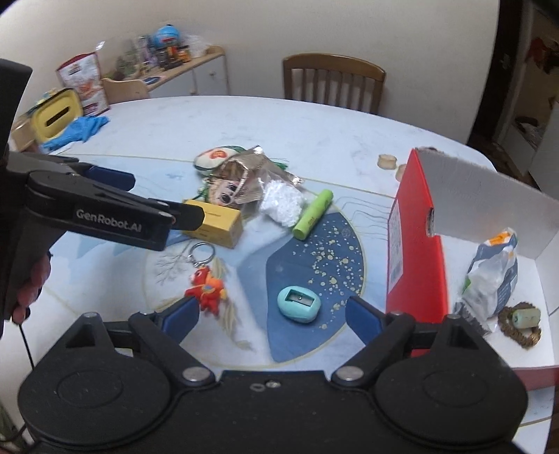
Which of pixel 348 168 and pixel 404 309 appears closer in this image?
pixel 404 309

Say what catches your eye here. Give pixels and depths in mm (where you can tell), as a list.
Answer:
- yellow container (56, 119)
- red keychain (206, 288): 229 mm
- teal pencil sharpener (299, 304): 215 mm
- snack bag (493, 276): 179 mm
- brown ring (509, 328)
- red open box (419, 244): 171 mm

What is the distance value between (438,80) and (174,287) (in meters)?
1.241

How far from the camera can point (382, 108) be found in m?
1.018

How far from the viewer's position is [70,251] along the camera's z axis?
0.283 metres

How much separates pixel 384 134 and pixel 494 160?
2230 mm

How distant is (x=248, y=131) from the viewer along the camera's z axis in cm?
45.3

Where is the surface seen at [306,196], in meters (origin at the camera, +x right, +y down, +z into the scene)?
(0.034, -0.054, 0.325)

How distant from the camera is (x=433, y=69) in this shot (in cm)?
79.0

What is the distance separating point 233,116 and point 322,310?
454 mm

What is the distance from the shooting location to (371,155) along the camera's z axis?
0.385 metres

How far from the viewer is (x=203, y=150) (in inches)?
16.51

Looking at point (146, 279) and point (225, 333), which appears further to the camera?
point (146, 279)

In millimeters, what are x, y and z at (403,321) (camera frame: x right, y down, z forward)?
(45, 30, 83)

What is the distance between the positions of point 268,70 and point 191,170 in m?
0.942

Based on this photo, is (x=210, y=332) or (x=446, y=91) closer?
(x=210, y=332)

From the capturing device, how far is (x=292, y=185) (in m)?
0.317

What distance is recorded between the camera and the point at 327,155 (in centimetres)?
38.4
